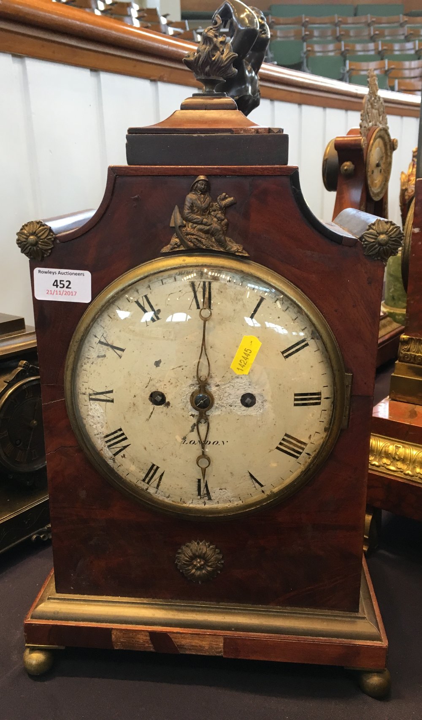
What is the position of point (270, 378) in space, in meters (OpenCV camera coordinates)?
(0.08, 0.03, 0.78)

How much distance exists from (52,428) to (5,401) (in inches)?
12.2

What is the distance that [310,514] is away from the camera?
844mm

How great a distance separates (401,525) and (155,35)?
1.70 meters

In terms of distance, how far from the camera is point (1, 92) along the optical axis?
1447 mm

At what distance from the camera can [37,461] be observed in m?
1.21

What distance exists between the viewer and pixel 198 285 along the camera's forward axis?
2.49 feet

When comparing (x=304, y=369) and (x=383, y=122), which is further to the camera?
(x=383, y=122)

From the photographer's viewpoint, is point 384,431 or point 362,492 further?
point 384,431

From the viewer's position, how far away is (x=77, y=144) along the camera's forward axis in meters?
1.68

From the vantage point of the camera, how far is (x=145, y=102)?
74.1 inches

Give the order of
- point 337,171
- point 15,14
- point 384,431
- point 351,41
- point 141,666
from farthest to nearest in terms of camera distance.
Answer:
point 351,41
point 337,171
point 15,14
point 384,431
point 141,666

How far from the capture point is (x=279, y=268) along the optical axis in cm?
76

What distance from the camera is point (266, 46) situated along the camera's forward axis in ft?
3.44

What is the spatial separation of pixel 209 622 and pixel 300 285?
53 cm

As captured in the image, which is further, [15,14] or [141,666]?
[15,14]

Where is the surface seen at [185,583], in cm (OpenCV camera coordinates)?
(-4, 35, 89)

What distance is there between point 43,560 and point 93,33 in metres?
1.44

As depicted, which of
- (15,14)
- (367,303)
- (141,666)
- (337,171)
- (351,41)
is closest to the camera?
(367,303)

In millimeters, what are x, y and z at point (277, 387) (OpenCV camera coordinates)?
(93, 38, 783)

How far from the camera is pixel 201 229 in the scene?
75 centimetres

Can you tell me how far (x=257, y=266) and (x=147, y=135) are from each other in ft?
0.75

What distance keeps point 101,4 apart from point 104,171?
0.94m
